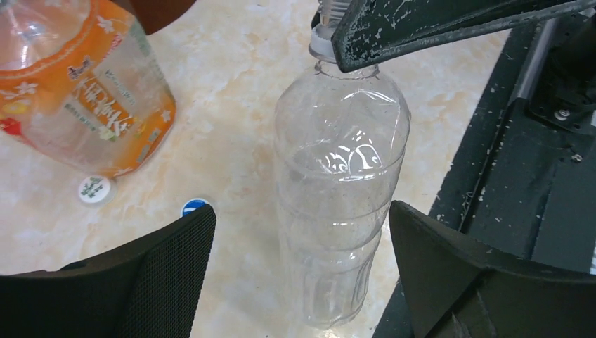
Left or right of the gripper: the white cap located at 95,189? Left
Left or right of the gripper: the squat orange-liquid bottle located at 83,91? Left
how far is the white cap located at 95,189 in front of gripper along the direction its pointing Roughly 8.7 cm
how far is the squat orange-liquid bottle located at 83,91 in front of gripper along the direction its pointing Roughly 9.4 cm
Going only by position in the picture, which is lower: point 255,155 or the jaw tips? The jaw tips
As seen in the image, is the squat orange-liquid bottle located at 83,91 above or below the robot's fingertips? Above
